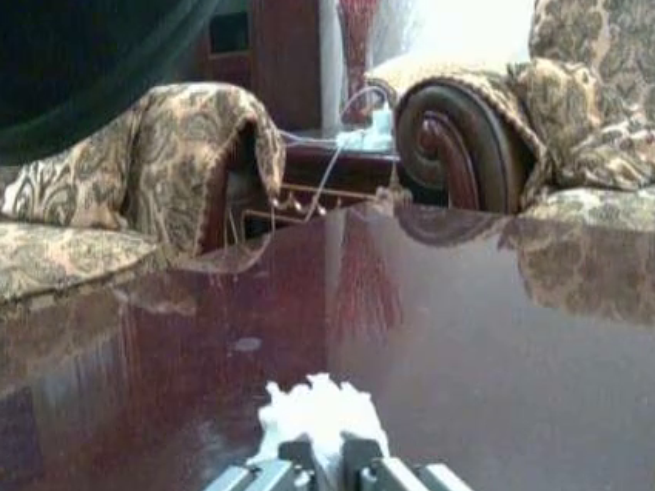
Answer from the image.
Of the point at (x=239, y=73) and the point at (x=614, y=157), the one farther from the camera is the point at (x=239, y=73).
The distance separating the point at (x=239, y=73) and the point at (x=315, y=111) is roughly 0.4 meters.
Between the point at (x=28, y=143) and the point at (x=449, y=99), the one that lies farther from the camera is the point at (x=449, y=99).
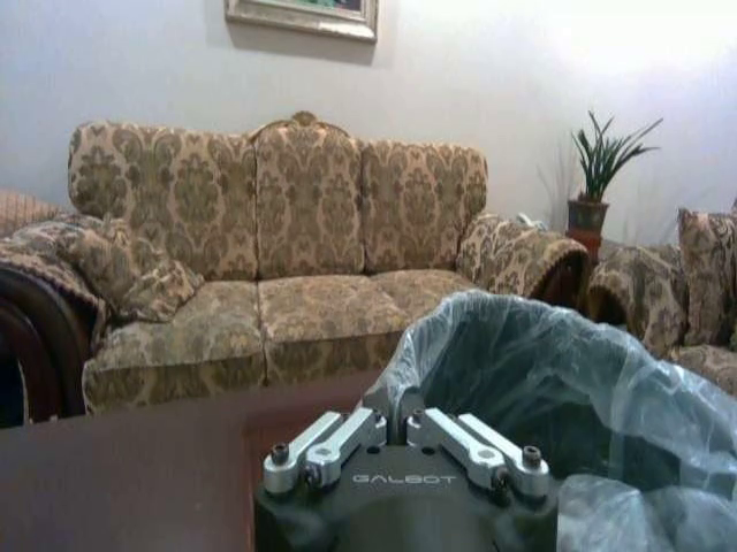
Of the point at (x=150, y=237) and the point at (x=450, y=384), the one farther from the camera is the point at (x=150, y=237).
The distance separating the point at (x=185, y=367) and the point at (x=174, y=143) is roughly 0.9 meters.
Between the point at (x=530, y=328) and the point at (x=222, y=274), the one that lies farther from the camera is the point at (x=222, y=274).
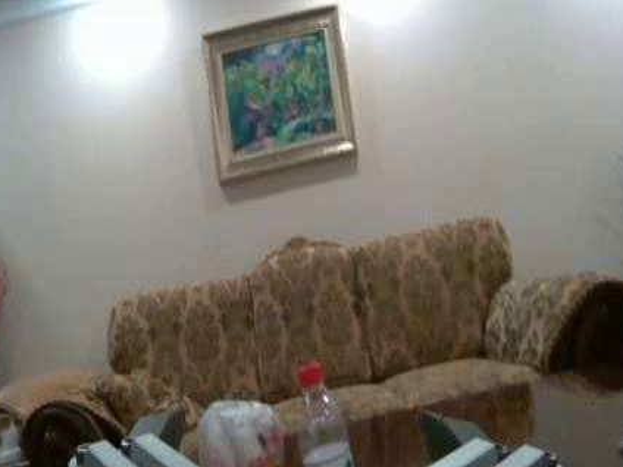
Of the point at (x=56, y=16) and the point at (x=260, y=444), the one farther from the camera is the point at (x=56, y=16).
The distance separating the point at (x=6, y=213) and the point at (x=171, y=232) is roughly 1.0 meters.
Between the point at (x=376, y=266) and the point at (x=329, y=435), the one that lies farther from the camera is the point at (x=376, y=266).
